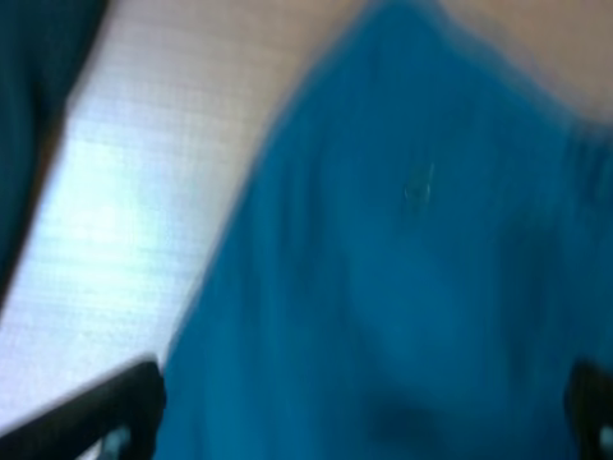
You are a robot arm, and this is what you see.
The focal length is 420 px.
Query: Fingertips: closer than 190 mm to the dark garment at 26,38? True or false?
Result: false
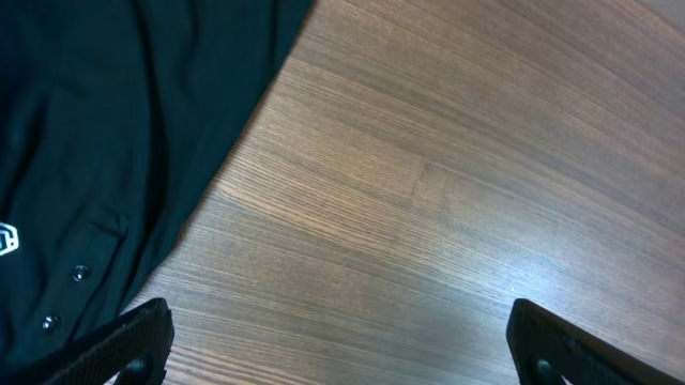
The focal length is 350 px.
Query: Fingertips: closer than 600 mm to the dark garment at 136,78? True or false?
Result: true
